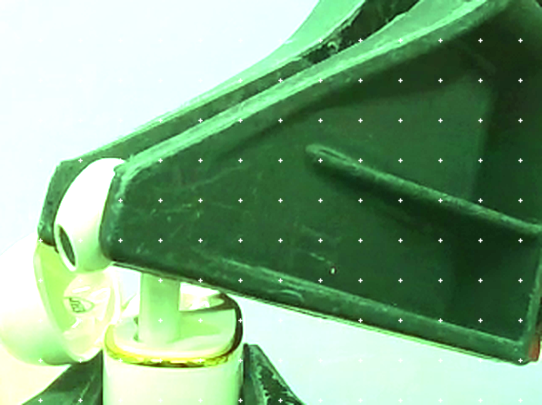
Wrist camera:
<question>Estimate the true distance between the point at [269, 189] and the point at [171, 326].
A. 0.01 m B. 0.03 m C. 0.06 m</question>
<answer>B</answer>
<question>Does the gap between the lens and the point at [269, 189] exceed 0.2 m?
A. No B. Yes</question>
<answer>A</answer>
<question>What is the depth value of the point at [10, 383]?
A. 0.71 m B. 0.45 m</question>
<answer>A</answer>
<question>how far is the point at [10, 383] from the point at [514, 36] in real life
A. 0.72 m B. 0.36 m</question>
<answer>A</answer>
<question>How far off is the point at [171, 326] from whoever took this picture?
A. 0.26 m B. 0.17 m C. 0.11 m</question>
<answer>C</answer>
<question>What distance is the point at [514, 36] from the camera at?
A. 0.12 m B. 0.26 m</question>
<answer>A</answer>
